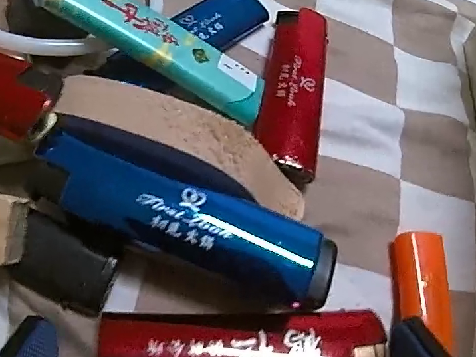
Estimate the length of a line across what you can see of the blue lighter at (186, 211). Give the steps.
True span ≈ 1.8 cm
Endpoints: (168, 254), (197, 187)
Span in pixels = √((197 − 168)² + (254 − 187)²) = 73 px
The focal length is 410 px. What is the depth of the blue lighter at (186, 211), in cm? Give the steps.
Distance from the camera = focal length × true span ÷ span in pixels = 410 × 1.8 ÷ 73 = 10.1 cm
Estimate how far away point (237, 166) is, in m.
0.109
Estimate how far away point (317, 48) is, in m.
0.148
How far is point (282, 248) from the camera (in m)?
0.102
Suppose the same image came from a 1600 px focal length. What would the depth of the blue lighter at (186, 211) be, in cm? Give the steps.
Distance from the camera = focal length × true span ÷ span in pixels = 1600 × 1.8 ÷ 73 = 39.5 cm
